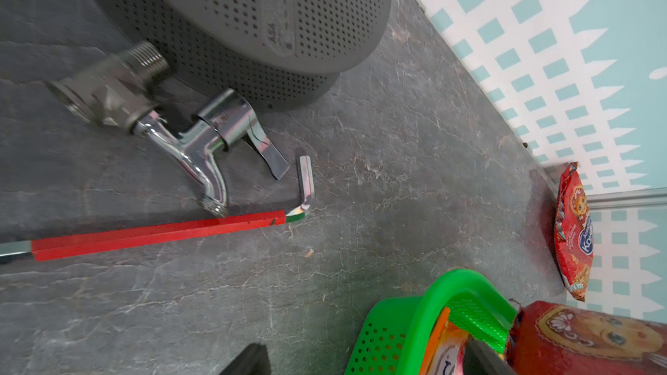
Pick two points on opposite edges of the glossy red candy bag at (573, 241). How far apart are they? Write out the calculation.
Physical span ≈ 30.2 cm
Opposite edges: (573, 162), (573, 296)
Span in the image = 296 - 162 = 134 px
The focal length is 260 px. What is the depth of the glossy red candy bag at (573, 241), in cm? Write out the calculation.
Depth = focal length · physical span / span in the image = 260 · 30.2 / 134 = 58.6 cm
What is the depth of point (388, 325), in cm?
21.9
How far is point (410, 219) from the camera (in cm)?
31.2
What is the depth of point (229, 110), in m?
0.169
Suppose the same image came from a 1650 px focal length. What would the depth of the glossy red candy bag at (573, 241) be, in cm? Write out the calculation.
Depth = focal length · physical span / span in the image = 1650 · 30.2 / 134 = 371.9 cm
